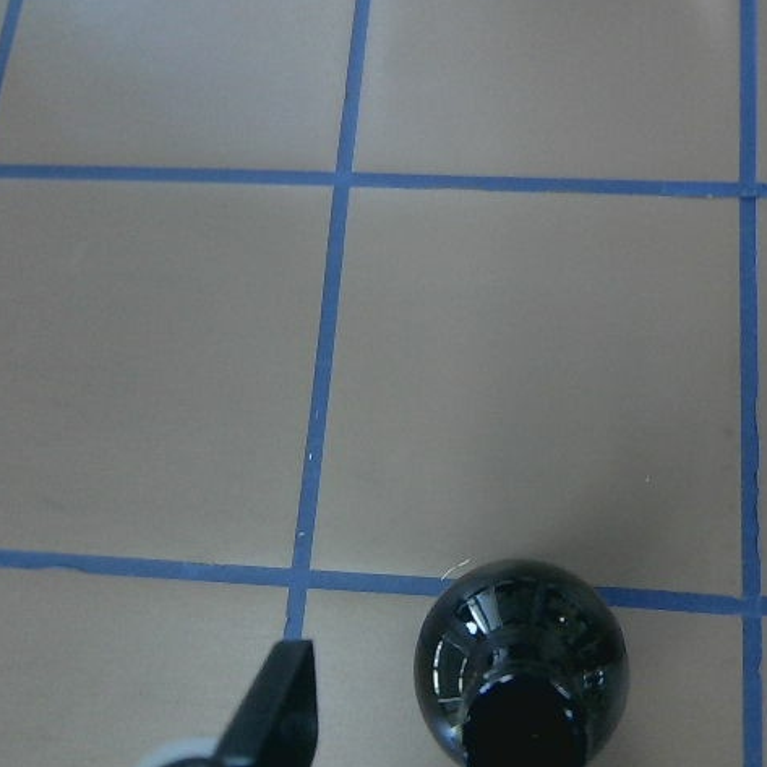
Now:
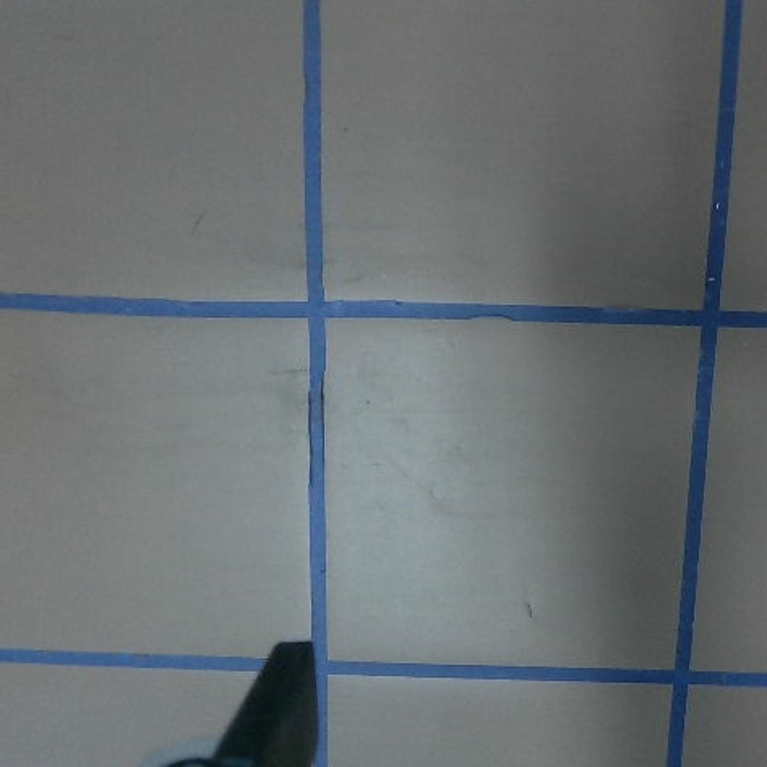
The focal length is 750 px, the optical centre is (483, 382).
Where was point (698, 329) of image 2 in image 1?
[285, 590]
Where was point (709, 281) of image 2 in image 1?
[299, 536]
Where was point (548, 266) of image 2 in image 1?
[131, 514]
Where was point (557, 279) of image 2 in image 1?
[138, 528]
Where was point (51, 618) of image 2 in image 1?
out of view
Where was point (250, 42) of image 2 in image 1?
out of view
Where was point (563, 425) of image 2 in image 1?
[125, 701]
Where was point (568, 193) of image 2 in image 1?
[160, 439]
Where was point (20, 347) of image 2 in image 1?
out of view
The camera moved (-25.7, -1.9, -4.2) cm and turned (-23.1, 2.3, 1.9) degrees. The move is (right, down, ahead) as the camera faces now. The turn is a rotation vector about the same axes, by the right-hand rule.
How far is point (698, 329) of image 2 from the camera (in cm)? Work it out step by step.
Match in image 1: (285, 590)
Lens distortion: small
With the camera's turn undone = (285, 590) rotated by (23.1, -2.3, -1.9) degrees = (260, 289)
Shift in x = 260 − 698 = -438 px
Pixels from centre = 260 − 483 = -223 px
Depth = (focal length × move right − pixels from centre × move ahead) / shift = (750 × (-25.7) − (-223) × (-4.2)) / (-438) = (-19275 − 936.6) / (-438) = -20211.6 / (-438) = 46.1 cm
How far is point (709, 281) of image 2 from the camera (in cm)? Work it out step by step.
Match in image 1: (299, 536)
Lens distortion: small
With the camera's turn undone = (299, 536) rotated by (23.1, -2.3, -1.9) degrees = (267, 236)
Shift in x = 267 − 709 = -442 px
Pixels from centre = 267 − 483 = -216 px
Depth = (focal length × move right − pixels from centre × move ahead) / shift = (750 × (-25.7) − (-216) × (-4.2)) / (-442) = (-19275 − 907.2) / (-442) = -20182.2 / (-442) = 45.7 cm
